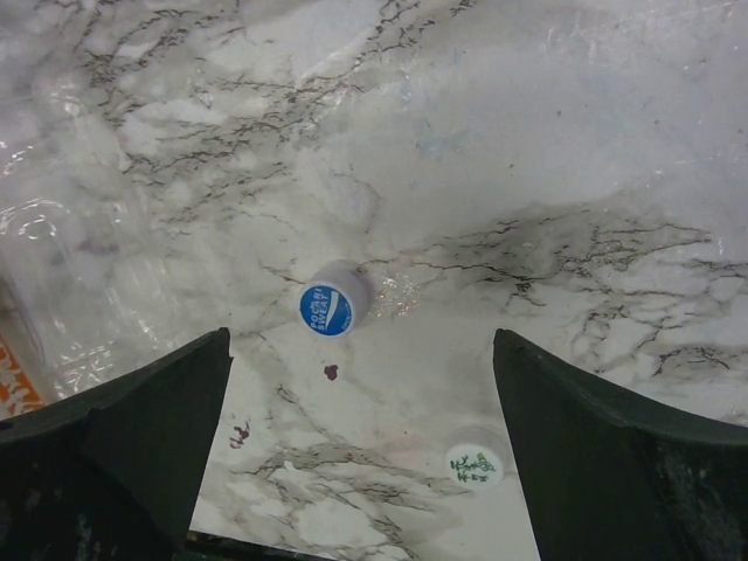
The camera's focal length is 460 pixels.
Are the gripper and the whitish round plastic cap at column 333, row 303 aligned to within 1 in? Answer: No.
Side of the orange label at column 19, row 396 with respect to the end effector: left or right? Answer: Left.
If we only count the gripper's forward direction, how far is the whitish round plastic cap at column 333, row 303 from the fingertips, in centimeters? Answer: Around 4.3 cm.
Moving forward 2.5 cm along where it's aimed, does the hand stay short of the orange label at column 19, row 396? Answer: Yes.
